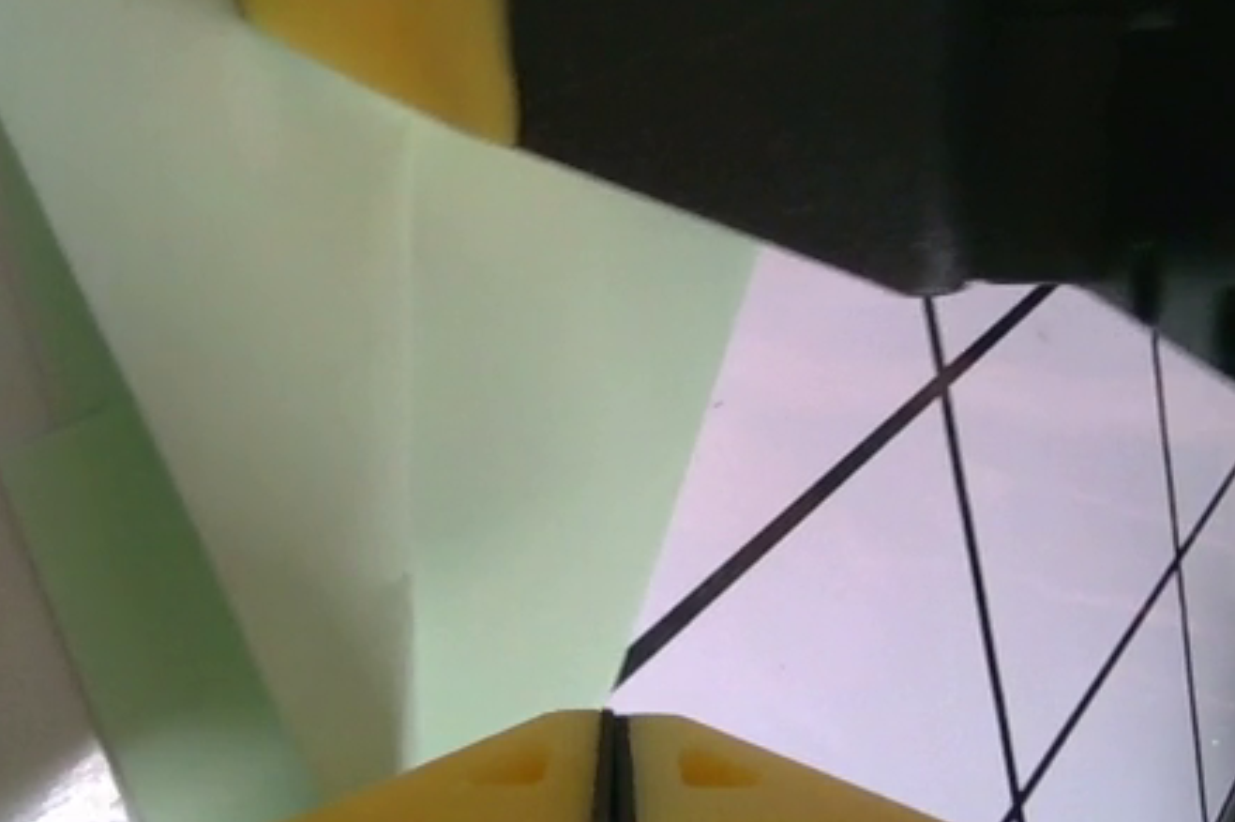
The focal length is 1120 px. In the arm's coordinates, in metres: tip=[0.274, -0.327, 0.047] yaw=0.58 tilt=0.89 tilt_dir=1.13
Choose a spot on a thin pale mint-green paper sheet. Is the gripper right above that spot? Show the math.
Thin pale mint-green paper sheet: at (420, 358)
Spot straight below the gripper: (365, 667)
Error right in the image ≈ 0.007 m
Error up in the image ≈ 0.033 m
Image right, in the arm's axes = (cos(yaw), sin(yaw)) = (cos(0.58), sin(0.58)) = (0.836, 0.548)
Image up, in the arm's axes = (-sin(yaw), cos(yaw)) = (-0.548, 0.836)
Move = error right × image right + error up × image up = 0.007 × (0.836, 0.548) + 0.033 × (-0.548, 0.836) = (-0.012, 0.031) m
New position = tip + move = (0.274, -0.327) + (-0.012, 0.031) = (0.262, -0.296) m
Length of the move = √((-0.012)² + 0.031²) = 0.033 m
Lined up (within 0.02 m)? 0.033 ≥ 0.02, so no
